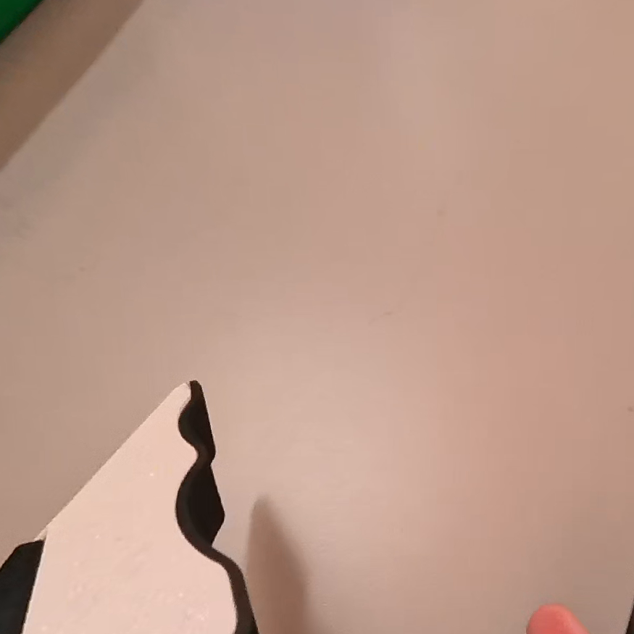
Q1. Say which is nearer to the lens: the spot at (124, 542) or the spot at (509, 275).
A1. the spot at (124, 542)

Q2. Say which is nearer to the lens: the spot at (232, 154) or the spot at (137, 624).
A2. the spot at (137, 624)

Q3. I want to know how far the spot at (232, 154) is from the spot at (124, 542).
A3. 20.8 centimetres

